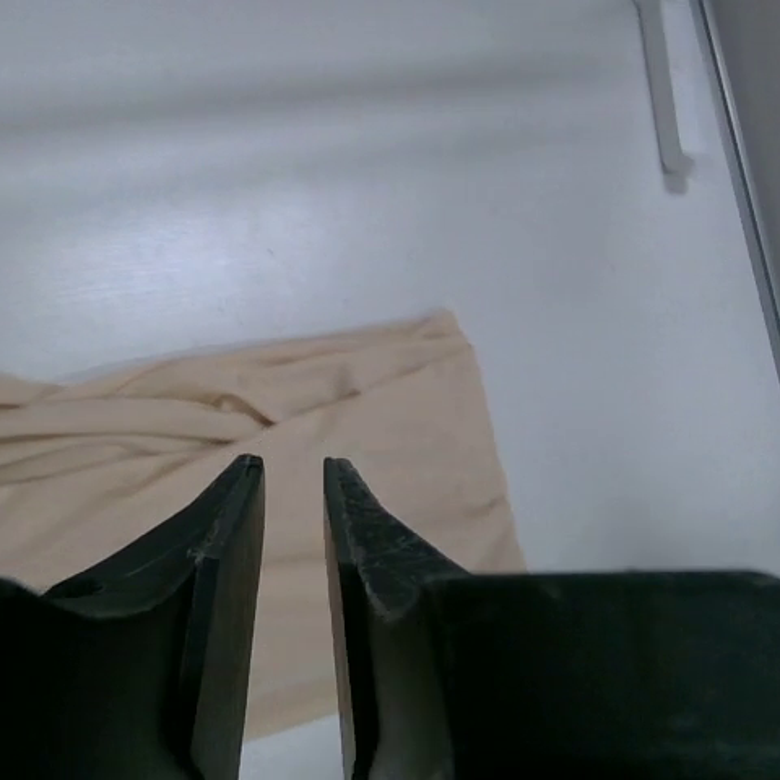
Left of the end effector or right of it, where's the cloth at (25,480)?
Left.
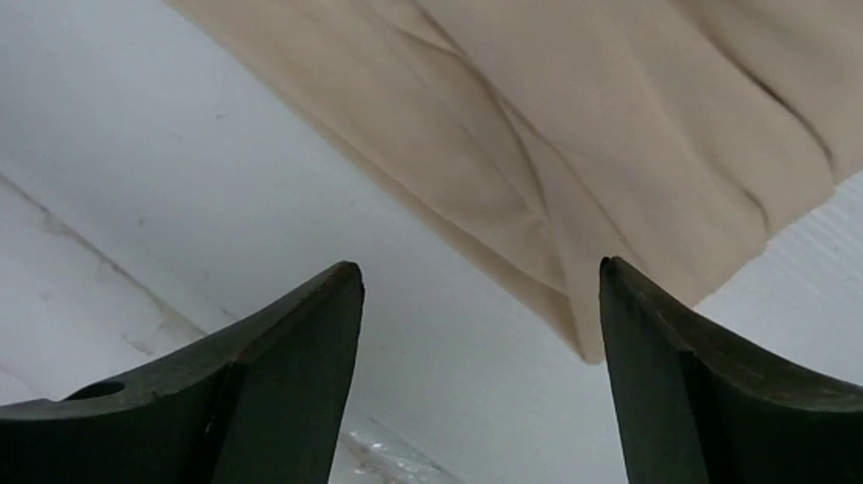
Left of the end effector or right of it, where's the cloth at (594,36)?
Right.
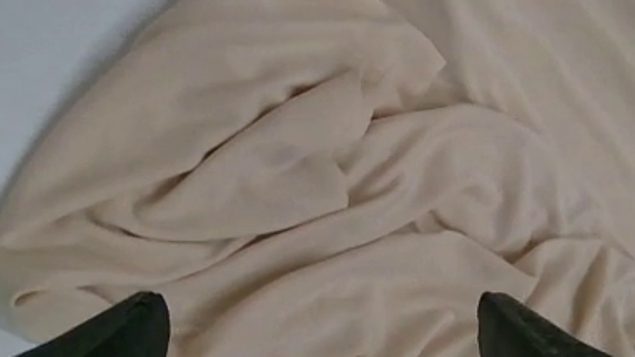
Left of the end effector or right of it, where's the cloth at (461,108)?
Right.
